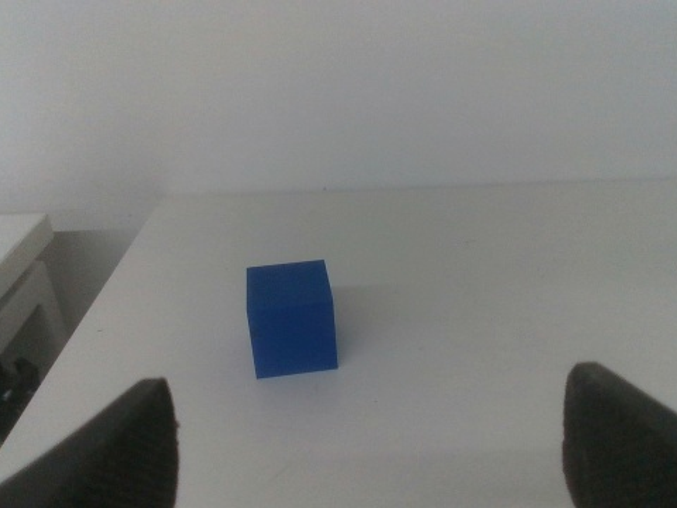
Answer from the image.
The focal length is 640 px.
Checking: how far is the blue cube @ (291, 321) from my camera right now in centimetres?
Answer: 36.4
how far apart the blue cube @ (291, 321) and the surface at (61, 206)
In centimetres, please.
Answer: 41.3
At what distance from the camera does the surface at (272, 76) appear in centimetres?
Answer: 59.5
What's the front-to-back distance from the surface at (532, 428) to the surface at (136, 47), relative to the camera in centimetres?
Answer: 25.9
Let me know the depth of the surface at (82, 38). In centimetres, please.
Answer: 59.0
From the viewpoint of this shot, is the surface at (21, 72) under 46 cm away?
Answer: no
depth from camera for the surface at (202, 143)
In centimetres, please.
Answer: 63.0
